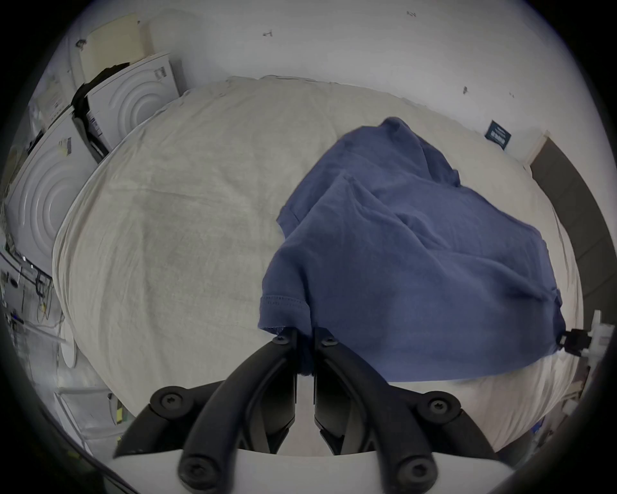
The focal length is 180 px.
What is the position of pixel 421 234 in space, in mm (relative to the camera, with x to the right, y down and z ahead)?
(134, -16, 193)

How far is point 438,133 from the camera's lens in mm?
368

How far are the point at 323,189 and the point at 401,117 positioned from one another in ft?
1.356

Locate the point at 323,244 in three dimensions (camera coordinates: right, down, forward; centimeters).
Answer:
(1.3, -0.3, 16.4)

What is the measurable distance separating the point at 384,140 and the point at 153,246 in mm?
394

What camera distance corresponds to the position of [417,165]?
241 millimetres

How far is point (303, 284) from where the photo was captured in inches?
5.73

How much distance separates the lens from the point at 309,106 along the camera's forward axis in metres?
0.360

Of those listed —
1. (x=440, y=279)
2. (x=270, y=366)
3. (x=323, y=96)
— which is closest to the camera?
(x=270, y=366)

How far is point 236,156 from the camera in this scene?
0.254m

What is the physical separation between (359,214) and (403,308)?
0.353ft

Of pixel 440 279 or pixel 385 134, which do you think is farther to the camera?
pixel 385 134

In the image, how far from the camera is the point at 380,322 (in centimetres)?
14.7

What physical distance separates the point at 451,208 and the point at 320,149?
22.3cm

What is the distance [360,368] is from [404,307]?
0.113 meters

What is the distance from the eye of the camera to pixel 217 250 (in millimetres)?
182

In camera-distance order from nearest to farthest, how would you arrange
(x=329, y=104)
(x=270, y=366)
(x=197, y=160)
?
(x=270, y=366), (x=197, y=160), (x=329, y=104)

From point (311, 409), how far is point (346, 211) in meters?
0.196

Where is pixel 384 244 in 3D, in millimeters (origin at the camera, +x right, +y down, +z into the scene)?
(78, -4, 180)

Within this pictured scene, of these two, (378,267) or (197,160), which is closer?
(378,267)

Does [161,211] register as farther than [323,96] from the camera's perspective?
No

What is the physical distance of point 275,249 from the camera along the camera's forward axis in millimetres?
183

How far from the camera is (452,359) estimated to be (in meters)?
0.127
